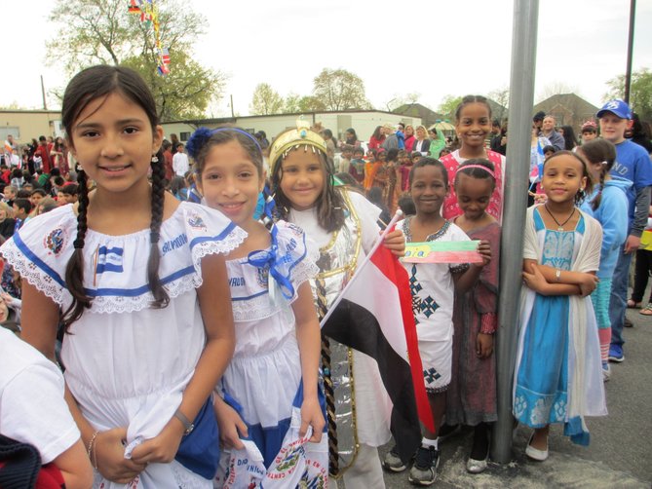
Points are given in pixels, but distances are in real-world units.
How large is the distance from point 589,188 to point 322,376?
2019 mm

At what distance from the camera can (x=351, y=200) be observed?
2430 mm

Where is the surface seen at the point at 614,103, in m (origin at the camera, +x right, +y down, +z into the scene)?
(2.63, -1.29, 4.53)

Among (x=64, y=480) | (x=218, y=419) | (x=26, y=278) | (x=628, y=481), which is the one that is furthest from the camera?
(x=628, y=481)

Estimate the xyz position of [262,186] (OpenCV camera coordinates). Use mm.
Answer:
(-249, -228, 1948)

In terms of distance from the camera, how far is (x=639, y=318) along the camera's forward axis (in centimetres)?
528

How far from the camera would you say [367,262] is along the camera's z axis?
225 cm

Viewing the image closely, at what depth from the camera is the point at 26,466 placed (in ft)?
3.03

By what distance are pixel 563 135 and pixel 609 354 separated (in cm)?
551

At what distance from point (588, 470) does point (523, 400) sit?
0.56 m

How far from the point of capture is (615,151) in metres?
4.15

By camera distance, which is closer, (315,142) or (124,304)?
(124,304)

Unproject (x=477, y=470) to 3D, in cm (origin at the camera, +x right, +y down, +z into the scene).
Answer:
(86, 129, 284)

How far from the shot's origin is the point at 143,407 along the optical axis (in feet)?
4.57

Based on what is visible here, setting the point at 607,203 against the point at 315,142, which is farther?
the point at 607,203

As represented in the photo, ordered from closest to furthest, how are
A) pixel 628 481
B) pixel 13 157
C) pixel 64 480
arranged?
1. pixel 64 480
2. pixel 628 481
3. pixel 13 157

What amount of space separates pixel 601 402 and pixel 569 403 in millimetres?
189

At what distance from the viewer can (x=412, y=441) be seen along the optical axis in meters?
2.25

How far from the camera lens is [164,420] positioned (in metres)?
1.38

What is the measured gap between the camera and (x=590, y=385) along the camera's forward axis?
2785mm

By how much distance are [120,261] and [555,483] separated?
2610 mm

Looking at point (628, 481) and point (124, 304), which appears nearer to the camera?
point (124, 304)

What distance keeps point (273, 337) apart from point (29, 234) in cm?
82
